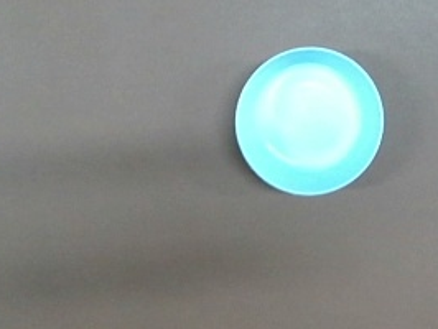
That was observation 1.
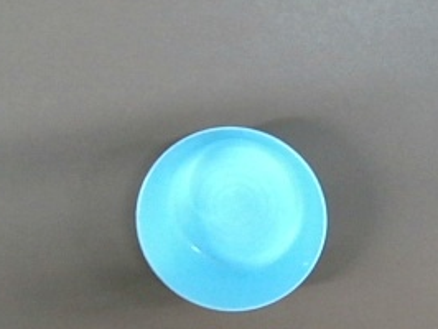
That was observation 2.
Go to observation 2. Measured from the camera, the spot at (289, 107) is 0.433 m away.
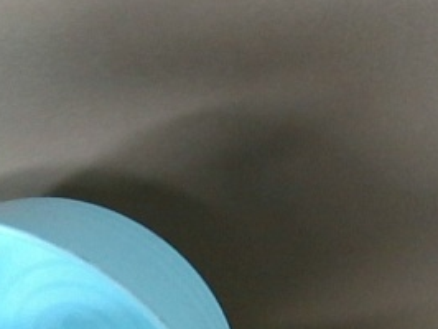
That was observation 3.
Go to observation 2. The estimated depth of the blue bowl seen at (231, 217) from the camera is 0.447 m.
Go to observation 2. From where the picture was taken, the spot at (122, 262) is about 0.464 m away.
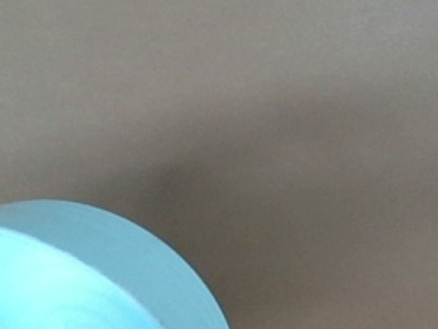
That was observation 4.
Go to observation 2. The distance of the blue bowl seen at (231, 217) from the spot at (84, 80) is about 0.137 m.
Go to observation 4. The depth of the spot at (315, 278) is 0.420 m.
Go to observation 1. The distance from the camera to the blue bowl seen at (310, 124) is 0.559 m.
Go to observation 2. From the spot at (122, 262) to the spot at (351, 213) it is 0.168 m.
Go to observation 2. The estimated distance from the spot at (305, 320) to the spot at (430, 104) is 0.177 m.
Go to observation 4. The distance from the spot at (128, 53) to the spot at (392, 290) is 0.231 m.
